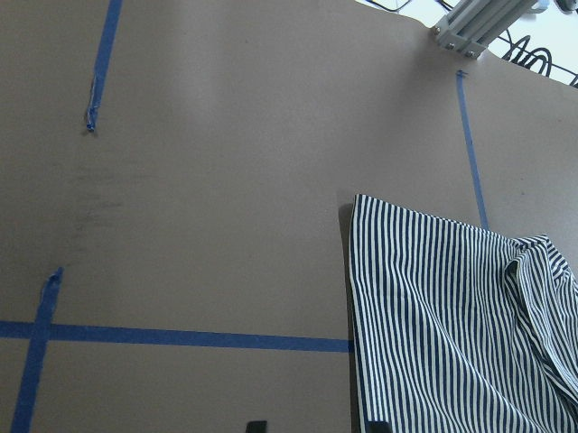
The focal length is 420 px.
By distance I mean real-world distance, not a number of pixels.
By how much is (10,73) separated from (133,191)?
12.6 centimetres

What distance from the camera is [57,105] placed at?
0.32m

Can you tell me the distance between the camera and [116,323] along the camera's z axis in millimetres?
280

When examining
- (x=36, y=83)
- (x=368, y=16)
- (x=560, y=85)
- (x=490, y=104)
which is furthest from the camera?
(x=560, y=85)

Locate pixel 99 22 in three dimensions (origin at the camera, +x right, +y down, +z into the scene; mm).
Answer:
(-161, -168, 356)

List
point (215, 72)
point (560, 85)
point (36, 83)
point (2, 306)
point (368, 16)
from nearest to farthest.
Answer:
point (2, 306) < point (36, 83) < point (215, 72) < point (368, 16) < point (560, 85)

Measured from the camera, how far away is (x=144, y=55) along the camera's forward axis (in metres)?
0.36

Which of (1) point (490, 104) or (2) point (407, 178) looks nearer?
(2) point (407, 178)

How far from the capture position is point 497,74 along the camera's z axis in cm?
57.0

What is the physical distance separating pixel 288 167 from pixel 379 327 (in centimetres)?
16.0

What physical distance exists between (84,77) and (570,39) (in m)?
0.99

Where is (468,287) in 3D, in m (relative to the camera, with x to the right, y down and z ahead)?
(0.174, 0.067, 0.409)

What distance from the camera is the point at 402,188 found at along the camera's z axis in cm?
42.6

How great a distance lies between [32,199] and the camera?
0.29 meters

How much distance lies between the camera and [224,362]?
0.30m

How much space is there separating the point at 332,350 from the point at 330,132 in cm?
20.7

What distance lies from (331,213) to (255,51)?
0.584 feet

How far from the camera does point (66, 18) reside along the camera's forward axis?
1.132 ft

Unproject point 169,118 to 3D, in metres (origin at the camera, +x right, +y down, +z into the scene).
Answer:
(-0.100, -0.084, 0.350)

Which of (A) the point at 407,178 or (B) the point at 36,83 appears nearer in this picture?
(B) the point at 36,83

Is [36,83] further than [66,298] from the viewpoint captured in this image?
Yes

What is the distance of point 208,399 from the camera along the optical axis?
28.5cm

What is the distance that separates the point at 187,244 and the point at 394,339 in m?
0.19
